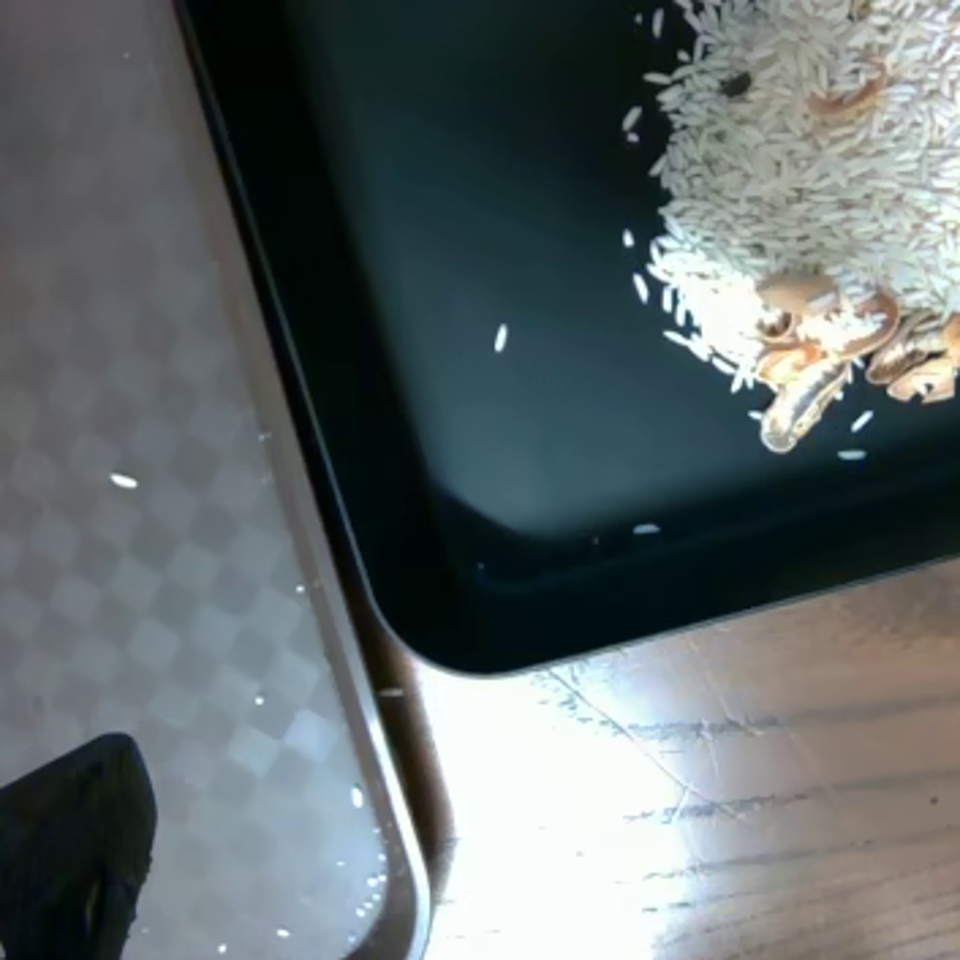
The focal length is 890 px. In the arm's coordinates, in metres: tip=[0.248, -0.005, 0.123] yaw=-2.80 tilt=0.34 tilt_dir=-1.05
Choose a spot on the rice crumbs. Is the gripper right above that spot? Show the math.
Rice crumbs: pixel (901, 164)
Spot straight below the gripper: (602, 575)
Error right in the image ≈ 0.070 m
Error up in the image ≈ 0.100 m
Image right, in the arm's axes = (cos(yaw), sin(yaw)) = (cos(-2.80), sin(-2.80)) = (-0.942, -0.335)
Image up, in the arm's axes = (-sin(yaw), cos(yaw)) = (0.335, -0.942)
Move = error right · image right + error up · image up = 0.070 · (-0.942, -0.335) + 0.100 · (0.335, -0.942) = (-0.032, -0.118) m
New position = tip + move = (0.248, -0.005) + (-0.032, -0.118) = (0.216, -0.123) m
Distance to move = √((-0.032)² + (-0.118)²) = 0.122 m
Lined up (within 0.02 m)? 0.122 ≥ 0.02, so no
